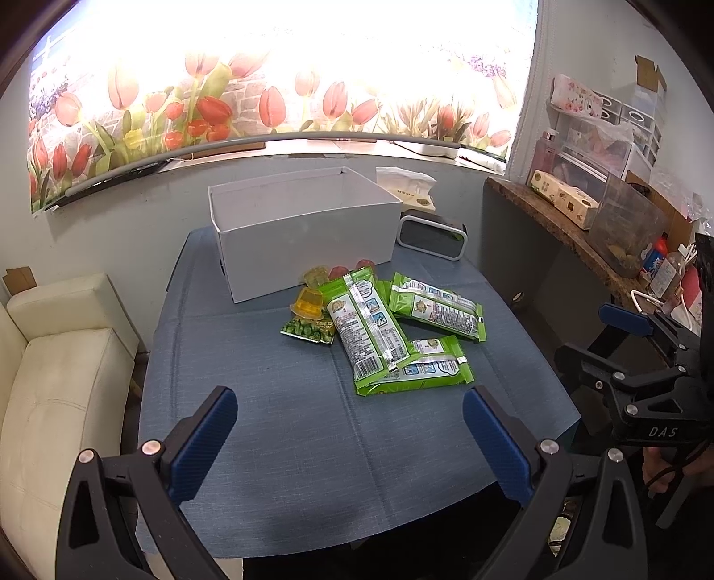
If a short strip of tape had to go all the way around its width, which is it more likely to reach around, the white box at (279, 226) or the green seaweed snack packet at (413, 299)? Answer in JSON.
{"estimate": "the green seaweed snack packet"}

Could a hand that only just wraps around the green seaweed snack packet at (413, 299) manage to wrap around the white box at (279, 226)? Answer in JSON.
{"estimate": "no"}

